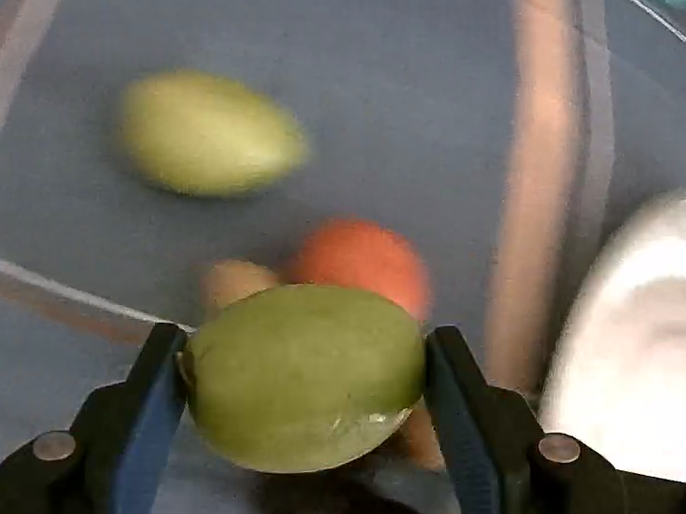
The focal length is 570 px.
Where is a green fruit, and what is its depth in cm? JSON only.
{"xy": [301, 377], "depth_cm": 10.0}
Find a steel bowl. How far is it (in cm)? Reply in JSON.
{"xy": [680, 365], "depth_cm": 23.1}
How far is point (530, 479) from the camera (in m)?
0.070
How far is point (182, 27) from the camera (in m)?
0.198
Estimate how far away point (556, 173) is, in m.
0.225
